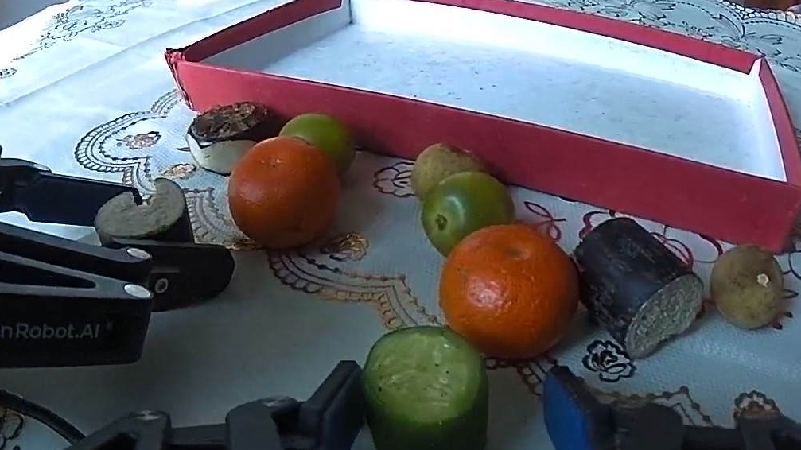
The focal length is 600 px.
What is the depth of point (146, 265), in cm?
15.8
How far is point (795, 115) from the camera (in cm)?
35.6
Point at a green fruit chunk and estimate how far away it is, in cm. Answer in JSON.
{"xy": [425, 383], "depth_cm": 13.9}
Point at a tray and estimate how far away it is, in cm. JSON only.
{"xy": [642, 122], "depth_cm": 31.6}
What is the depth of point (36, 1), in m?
0.814
